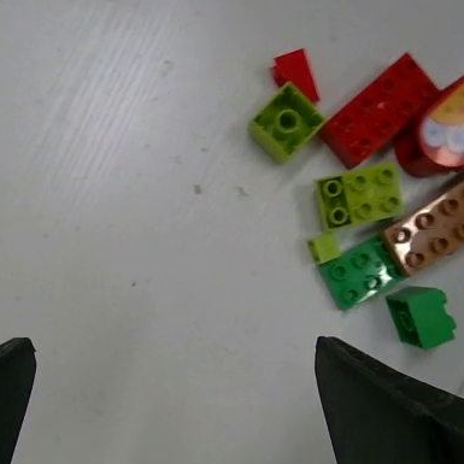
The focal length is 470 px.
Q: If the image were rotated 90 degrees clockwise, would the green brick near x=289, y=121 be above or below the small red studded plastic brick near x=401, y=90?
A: above
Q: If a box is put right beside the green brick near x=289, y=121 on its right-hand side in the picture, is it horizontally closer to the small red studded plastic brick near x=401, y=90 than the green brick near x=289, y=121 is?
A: yes
